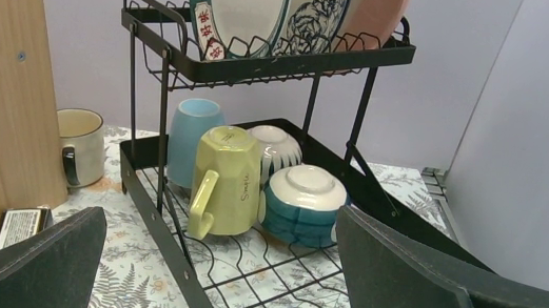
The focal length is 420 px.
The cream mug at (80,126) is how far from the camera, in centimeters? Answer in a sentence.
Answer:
The distance from the camera to the cream mug at (80,126) is 58.8 centimeters.
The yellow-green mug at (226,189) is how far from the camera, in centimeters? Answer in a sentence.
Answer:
The distance from the camera to the yellow-green mug at (226,189) is 45.4 centimeters.
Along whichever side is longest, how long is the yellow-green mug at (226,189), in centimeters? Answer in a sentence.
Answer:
The estimated length of the yellow-green mug at (226,189) is 12.4 centimeters.
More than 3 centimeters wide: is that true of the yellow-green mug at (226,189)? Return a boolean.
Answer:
True
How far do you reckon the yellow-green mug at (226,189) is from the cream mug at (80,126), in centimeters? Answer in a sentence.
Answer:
The Euclidean distance from the yellow-green mug at (226,189) to the cream mug at (80,126) measures 25.9 centimeters.
